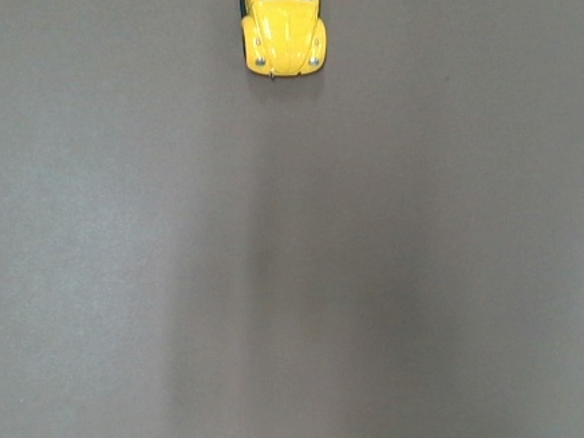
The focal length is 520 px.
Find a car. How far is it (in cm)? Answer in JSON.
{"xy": [283, 6], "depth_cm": 27.9}
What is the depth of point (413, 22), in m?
0.329
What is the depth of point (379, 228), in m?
0.337
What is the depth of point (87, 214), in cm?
30.0
